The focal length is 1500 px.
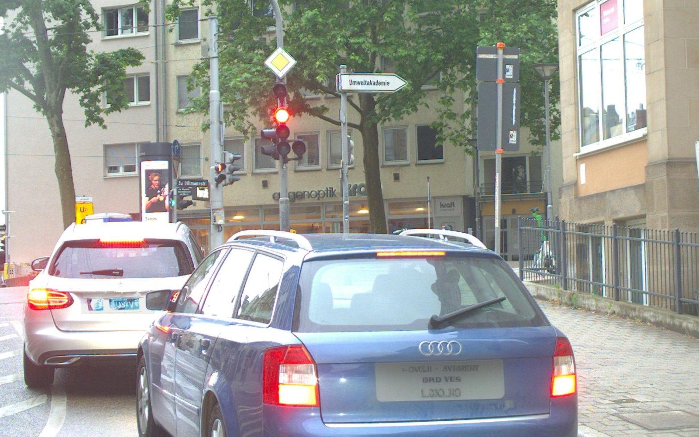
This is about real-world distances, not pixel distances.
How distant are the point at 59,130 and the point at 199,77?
52.2 ft

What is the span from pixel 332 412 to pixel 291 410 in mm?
225

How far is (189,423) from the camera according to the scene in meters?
8.22

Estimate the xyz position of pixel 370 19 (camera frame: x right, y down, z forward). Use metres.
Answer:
(0.61, -5.93, 44.91)

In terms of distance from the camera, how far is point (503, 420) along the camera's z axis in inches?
265

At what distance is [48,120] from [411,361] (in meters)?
62.0

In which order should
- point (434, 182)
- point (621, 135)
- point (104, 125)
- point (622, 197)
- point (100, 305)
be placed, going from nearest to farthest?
1. point (100, 305)
2. point (622, 197)
3. point (621, 135)
4. point (434, 182)
5. point (104, 125)

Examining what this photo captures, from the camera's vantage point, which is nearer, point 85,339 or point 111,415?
point 111,415

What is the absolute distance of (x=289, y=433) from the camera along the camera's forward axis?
258 inches

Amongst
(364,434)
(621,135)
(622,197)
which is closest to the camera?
(364,434)

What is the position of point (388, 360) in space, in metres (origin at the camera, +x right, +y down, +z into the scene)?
(0.17, 0.63, 6.63)

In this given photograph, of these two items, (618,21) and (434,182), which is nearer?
(618,21)

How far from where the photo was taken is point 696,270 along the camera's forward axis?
62.2ft

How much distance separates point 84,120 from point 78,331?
5468cm

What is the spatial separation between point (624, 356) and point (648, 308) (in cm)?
332

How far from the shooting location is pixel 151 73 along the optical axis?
65255 millimetres

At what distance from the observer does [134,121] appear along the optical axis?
65.2m

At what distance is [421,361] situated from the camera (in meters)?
6.63

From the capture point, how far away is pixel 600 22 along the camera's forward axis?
73.8ft

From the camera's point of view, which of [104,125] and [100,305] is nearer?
[100,305]

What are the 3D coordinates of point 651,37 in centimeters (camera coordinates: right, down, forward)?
(464, -277, 2299)

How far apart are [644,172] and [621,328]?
340cm

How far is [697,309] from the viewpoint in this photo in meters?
18.9
